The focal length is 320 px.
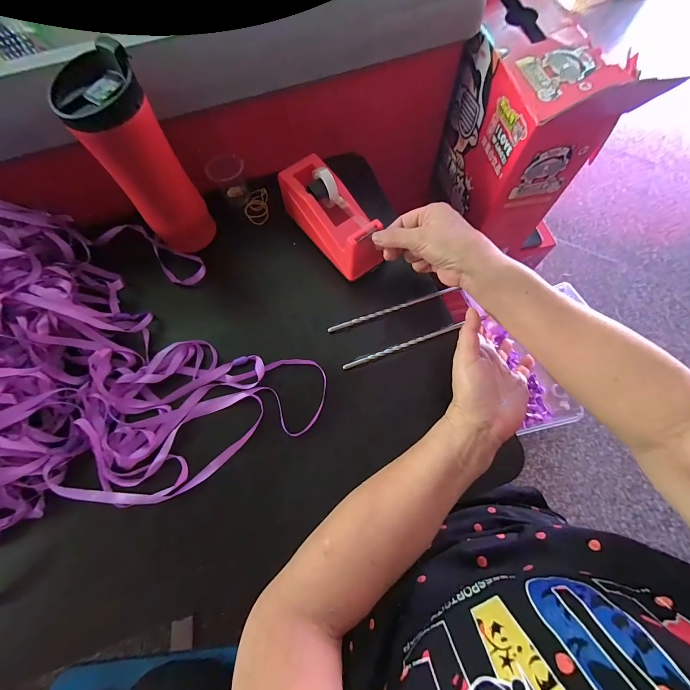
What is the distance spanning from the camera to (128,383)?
359 mm

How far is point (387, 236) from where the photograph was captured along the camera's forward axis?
0.343m

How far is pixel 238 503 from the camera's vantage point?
1.067 m

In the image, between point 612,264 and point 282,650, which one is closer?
point 282,650

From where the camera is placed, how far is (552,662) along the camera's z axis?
0.654ft

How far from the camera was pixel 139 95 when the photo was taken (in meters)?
0.293

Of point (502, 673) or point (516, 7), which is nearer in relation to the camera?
point (502, 673)

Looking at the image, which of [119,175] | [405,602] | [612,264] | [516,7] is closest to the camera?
[405,602]

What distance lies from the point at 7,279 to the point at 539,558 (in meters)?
0.609

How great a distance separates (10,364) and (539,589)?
0.525 meters

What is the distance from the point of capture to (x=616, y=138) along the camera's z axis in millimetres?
1553

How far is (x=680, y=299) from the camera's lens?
4.134 ft

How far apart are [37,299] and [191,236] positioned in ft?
0.578

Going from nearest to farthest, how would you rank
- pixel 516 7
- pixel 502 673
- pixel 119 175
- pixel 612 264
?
pixel 502 673, pixel 119 175, pixel 516 7, pixel 612 264

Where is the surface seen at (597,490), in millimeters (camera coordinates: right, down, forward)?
(782, 451, 1002)

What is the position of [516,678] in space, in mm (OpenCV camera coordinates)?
(106, 207, 200)

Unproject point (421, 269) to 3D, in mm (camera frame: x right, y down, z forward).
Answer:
(92, -90, 388)

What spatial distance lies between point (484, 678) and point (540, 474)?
1.010m

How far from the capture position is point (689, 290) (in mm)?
1288

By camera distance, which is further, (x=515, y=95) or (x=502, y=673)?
(x=515, y=95)

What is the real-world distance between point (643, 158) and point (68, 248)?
234.3 centimetres

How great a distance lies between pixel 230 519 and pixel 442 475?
39.98 inches

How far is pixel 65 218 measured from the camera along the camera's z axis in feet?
1.490
